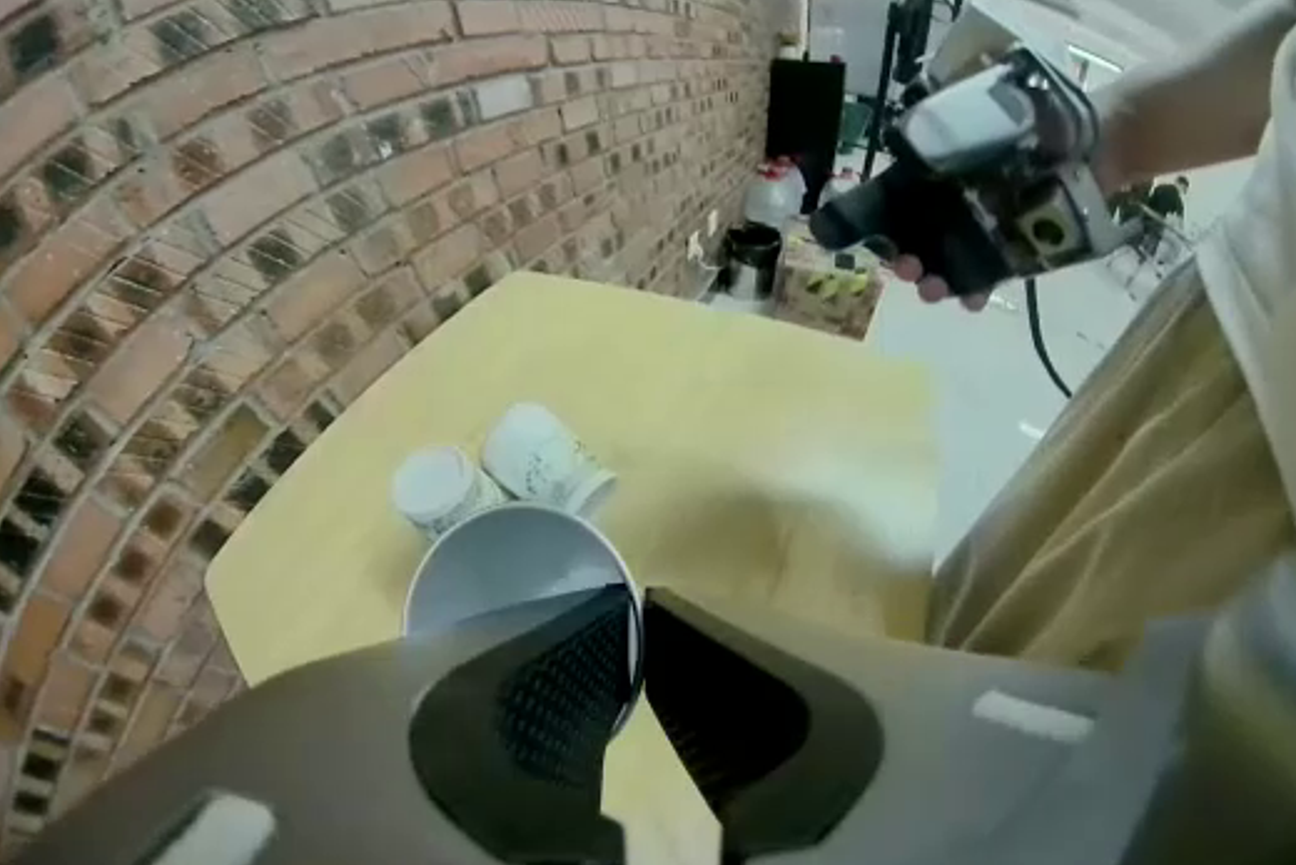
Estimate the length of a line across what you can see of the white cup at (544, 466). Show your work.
Physical size ≈ 9.2 cm
Edge pixels: (500, 422), (590, 512)
Apparent size = √((590 − 500)² + (512 − 422)²) = 127 px
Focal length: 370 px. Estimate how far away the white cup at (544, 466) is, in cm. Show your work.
Distance from the camera = focal length × physical size ÷ apparent size = 370 × 9.2 ÷ 127 = 26.8 cm
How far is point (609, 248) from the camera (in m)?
0.849
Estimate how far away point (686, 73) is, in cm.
88.0
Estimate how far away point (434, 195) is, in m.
0.424
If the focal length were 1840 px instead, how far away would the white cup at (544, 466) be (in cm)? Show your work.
Distance from the camera = focal length × physical size ÷ apparent size = 1840 × 9.2 ÷ 127 = 133.3 cm
